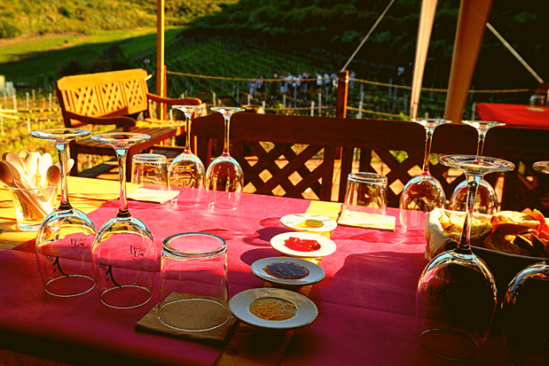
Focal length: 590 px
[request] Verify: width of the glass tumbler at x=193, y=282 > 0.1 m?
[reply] Nope.
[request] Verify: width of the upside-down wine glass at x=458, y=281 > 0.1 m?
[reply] Nope.
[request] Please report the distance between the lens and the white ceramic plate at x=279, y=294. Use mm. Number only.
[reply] 649
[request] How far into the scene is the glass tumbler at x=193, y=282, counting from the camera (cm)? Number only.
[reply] 65.1
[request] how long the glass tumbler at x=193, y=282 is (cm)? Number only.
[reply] 10.6
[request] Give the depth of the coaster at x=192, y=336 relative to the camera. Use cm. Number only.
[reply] 59.0
